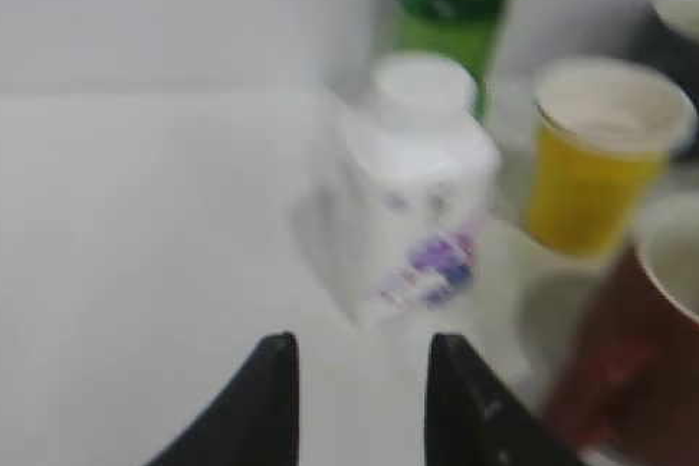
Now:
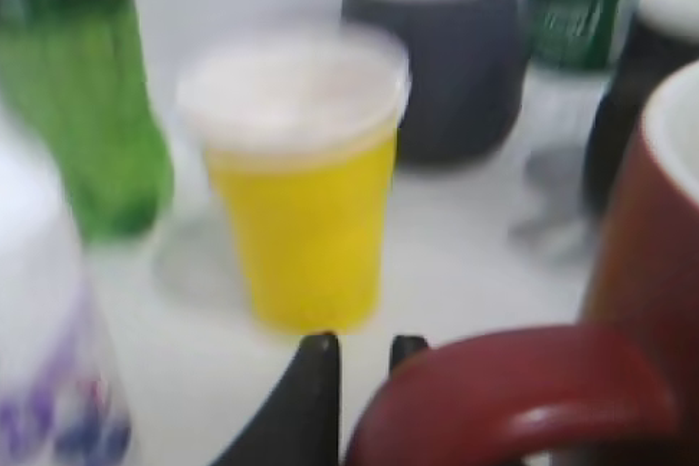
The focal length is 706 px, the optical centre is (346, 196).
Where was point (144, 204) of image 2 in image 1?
hidden
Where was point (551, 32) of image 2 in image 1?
out of view
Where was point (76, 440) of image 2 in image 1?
[450, 271]
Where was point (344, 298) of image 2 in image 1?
[599, 236]
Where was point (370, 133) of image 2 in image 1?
[655, 142]
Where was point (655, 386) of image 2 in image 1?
on the gripper
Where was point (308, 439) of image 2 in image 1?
on the gripper
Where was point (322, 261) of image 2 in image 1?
[596, 211]
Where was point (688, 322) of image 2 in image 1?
on the gripper
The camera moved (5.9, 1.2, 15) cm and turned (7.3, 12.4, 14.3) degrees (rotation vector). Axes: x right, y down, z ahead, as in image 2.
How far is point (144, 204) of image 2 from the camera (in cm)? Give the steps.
In image 1: hidden, so can't triangulate
Estimated depth ≈ 30.5 cm
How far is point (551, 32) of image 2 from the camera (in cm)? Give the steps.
In image 1: out of view, so can't triangulate
Estimated depth ≈ 31.9 cm
